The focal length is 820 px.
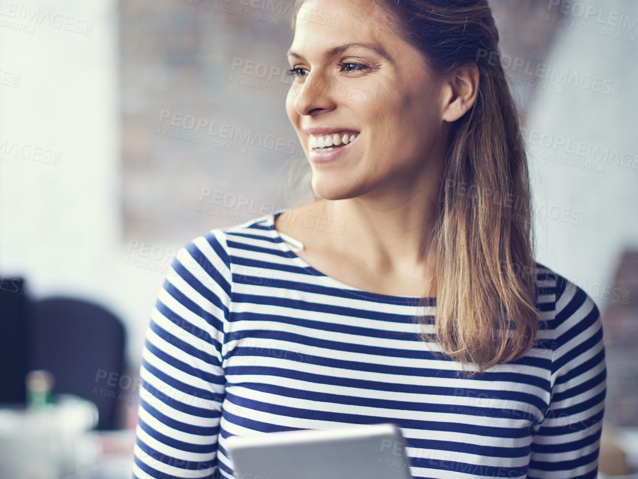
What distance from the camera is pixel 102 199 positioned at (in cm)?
374

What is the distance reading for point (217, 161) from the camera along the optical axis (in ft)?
12.4

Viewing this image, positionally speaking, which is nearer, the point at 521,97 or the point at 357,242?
the point at 357,242

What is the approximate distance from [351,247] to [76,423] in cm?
120

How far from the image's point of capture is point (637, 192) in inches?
156

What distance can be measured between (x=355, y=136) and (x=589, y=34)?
310 cm

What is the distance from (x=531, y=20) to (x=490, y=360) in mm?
3046

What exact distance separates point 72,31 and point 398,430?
130 inches

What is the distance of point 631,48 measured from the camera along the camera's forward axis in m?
3.90

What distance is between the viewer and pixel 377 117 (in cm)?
112

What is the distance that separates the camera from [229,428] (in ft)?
3.49

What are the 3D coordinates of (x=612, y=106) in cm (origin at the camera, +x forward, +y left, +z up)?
(391, -133, 60)

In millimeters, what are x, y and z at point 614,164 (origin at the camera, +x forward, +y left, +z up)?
(3929, -1345, 340)

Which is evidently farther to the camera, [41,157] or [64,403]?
[41,157]

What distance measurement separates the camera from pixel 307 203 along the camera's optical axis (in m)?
1.30

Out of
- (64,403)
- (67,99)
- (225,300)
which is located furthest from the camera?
(67,99)

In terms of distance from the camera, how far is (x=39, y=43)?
3.68m

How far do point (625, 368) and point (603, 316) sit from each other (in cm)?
29

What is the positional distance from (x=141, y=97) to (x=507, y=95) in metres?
2.72

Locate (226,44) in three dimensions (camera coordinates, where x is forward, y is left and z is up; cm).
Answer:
(374, 43, 89)

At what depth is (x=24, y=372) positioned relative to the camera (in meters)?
1.98

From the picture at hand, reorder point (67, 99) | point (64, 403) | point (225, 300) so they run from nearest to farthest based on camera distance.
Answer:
1. point (225, 300)
2. point (64, 403)
3. point (67, 99)

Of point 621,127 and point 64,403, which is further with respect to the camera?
point 621,127
